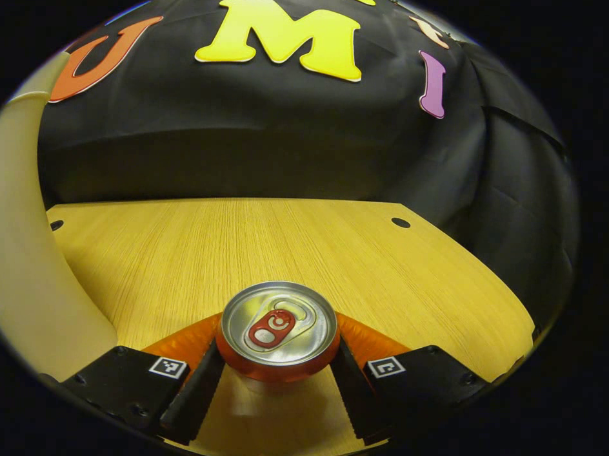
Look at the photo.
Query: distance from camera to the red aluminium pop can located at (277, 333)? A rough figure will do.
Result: The depth is 4 in.
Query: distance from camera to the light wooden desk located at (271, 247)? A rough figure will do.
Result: The depth is 12 in.
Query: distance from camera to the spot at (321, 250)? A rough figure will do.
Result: The depth is 13 in.
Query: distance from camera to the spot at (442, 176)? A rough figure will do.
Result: The depth is 22 in.
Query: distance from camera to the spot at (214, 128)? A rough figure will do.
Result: The depth is 12 in.
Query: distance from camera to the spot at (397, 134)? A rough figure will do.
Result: The depth is 18 in.
